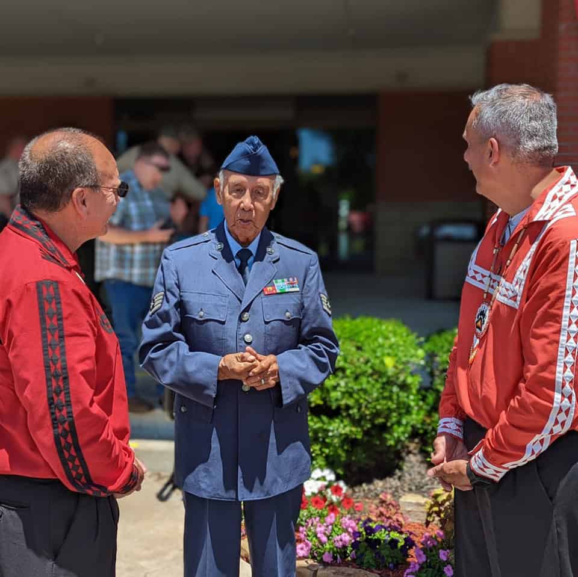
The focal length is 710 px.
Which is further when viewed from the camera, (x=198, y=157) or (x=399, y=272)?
(x=399, y=272)

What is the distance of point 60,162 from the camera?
6.29 ft

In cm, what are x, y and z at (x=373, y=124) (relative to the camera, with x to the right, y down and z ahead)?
(171, -332, 1430)

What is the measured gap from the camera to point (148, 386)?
5844 millimetres

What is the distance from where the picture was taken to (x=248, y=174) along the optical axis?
2465 millimetres

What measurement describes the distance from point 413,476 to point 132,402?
2.10 m

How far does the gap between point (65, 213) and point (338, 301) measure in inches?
349

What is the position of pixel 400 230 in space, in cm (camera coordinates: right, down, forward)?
(224, -117, 1421)

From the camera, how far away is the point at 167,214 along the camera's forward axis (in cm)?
526

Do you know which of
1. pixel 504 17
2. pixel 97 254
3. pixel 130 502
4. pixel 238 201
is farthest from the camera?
pixel 504 17

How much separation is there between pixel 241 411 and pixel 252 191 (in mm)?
766

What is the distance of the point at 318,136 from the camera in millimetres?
14977

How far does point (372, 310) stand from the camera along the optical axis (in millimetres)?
9766

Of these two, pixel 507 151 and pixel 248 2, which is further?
pixel 248 2

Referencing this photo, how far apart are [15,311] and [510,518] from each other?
1.48 m

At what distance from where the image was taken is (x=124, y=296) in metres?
5.18

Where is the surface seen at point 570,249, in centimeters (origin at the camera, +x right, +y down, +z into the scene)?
(74, -10, 186)

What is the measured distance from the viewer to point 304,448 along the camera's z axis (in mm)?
2537

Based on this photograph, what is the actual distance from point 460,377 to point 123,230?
3406 millimetres

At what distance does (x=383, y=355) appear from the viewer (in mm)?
4176

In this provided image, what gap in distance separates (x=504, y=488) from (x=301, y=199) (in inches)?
541

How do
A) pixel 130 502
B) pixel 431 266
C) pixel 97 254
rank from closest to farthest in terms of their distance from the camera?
1. pixel 130 502
2. pixel 97 254
3. pixel 431 266

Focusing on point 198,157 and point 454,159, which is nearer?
point 198,157
